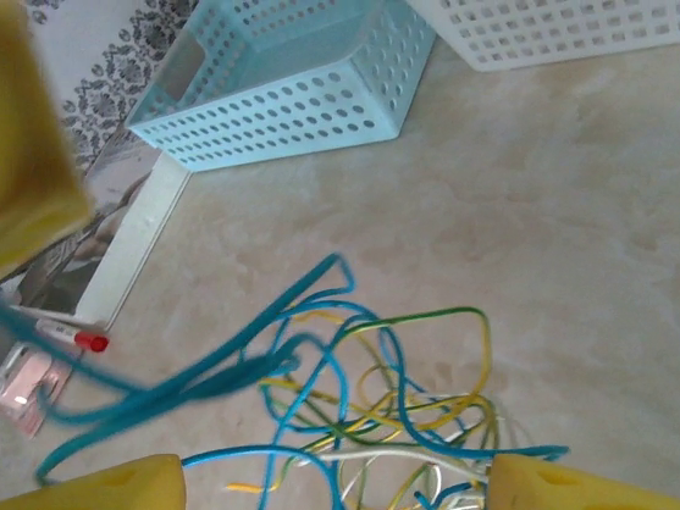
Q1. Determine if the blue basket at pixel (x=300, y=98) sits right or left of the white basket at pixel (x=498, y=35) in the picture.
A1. Left

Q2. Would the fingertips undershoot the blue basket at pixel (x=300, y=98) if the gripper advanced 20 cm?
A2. Yes

